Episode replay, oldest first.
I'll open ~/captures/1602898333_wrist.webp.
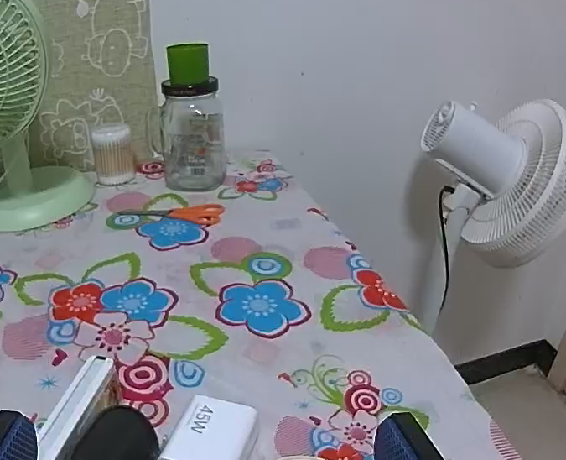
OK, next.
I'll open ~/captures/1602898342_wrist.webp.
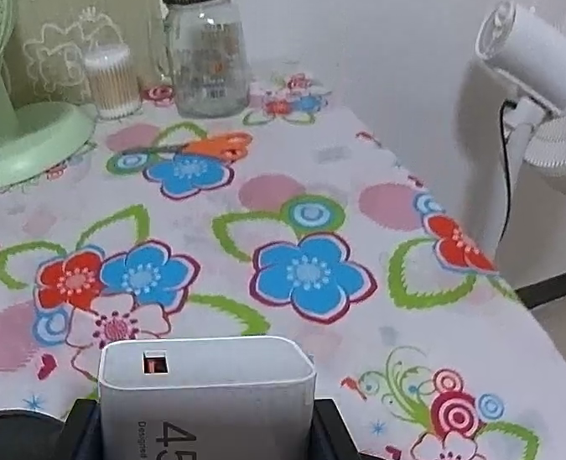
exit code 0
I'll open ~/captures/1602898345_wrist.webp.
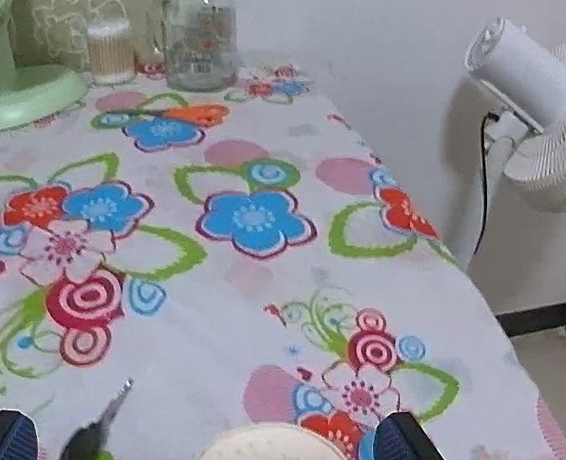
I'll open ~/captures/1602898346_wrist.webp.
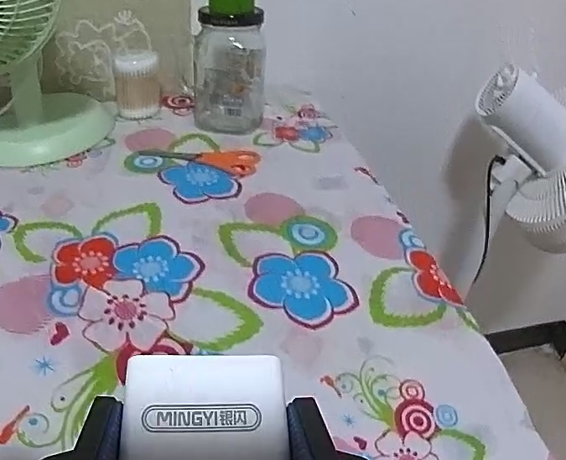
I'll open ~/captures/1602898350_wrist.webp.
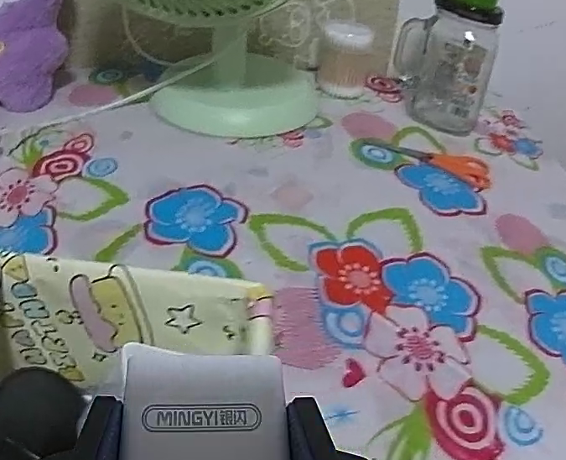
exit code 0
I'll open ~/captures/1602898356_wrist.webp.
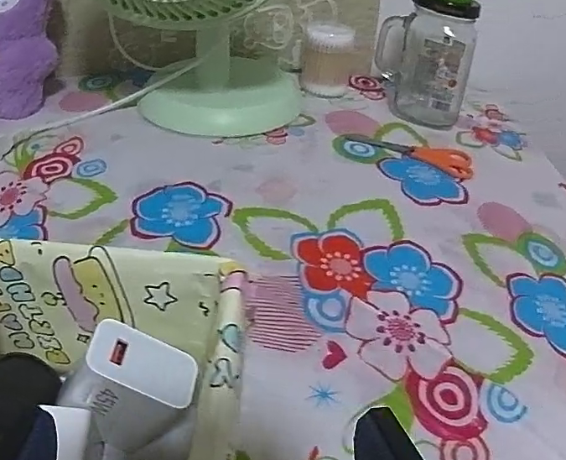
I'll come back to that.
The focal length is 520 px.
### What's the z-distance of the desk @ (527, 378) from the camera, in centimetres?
29.2

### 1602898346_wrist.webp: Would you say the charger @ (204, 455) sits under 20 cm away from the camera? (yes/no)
Yes.

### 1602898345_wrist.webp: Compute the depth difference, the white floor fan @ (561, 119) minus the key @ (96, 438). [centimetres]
42.2

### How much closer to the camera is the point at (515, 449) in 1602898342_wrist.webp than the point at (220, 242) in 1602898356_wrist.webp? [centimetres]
13.2

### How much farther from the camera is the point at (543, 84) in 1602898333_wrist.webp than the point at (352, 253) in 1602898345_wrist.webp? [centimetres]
61.3

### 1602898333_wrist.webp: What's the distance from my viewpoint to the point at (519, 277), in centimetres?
119.1

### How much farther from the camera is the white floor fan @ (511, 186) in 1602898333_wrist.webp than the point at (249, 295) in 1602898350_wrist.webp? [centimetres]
56.2

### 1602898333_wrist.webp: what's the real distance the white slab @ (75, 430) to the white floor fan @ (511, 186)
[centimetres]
71.0

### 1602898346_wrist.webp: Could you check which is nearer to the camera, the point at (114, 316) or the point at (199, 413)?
point at (199, 413)

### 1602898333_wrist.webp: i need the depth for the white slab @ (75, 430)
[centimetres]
26.8

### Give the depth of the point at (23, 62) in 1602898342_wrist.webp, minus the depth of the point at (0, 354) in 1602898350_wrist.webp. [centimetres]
35.5

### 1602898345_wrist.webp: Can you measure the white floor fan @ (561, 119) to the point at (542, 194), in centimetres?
10.7

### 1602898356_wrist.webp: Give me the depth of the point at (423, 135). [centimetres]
52.7

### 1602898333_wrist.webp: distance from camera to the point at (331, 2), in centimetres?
75.5

